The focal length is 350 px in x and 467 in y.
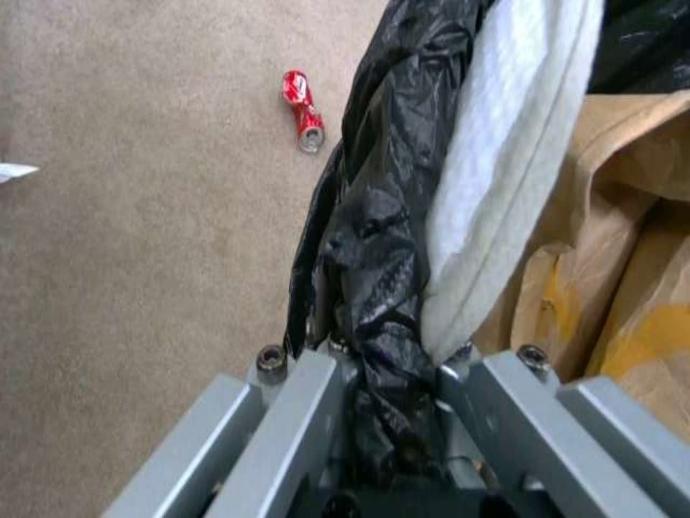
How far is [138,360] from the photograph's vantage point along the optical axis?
0.438m

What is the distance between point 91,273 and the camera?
1.490 feet

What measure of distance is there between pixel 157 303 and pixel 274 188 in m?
0.255

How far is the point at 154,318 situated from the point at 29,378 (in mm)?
131

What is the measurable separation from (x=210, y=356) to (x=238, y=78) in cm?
44.8

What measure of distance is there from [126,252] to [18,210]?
0.127 meters

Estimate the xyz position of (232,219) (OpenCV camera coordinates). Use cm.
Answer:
(-18.7, -4.6, 58.2)

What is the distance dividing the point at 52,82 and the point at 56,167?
126 millimetres

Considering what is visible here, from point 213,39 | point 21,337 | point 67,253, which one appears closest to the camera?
point 21,337

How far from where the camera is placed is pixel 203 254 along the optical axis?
534mm

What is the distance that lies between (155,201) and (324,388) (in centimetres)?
54.3

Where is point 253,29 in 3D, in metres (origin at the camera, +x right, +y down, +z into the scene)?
(-0.213, -0.391, 0.808)

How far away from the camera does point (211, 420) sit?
7.3cm

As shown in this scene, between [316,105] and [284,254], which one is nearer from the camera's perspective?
[284,254]

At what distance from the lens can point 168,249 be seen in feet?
1.684

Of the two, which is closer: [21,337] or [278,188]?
[21,337]

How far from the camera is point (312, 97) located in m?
0.806

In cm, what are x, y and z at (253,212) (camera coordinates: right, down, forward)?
(-15.9, -5.7, 60.6)

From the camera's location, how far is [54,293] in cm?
42.7

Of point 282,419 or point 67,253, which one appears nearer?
point 282,419

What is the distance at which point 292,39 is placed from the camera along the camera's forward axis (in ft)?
2.822

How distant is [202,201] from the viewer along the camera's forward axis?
0.570 m

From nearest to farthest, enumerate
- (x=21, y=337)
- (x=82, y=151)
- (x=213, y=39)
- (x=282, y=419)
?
(x=282, y=419)
(x=21, y=337)
(x=82, y=151)
(x=213, y=39)
